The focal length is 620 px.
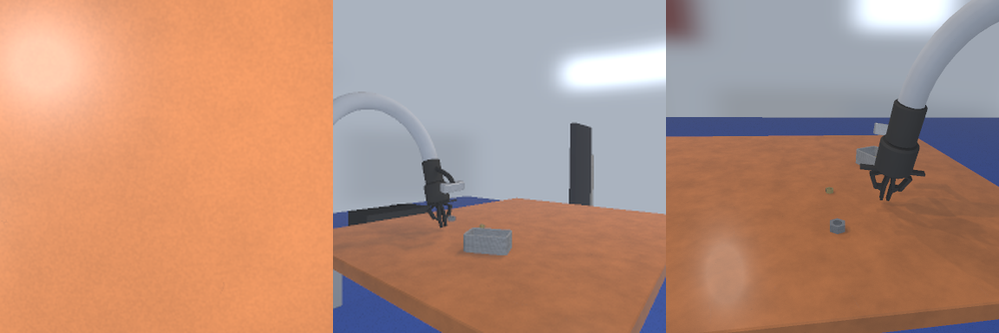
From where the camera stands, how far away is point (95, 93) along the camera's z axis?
128 millimetres

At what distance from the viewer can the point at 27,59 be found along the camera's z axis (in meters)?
0.131

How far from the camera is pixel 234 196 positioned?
0.125m

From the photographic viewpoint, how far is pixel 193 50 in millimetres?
123

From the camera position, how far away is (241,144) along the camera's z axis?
4.85 inches

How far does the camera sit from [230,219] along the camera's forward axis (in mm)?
125

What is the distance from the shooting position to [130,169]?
129 millimetres

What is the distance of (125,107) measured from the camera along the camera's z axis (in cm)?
12.7

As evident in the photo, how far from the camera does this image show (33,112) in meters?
0.131
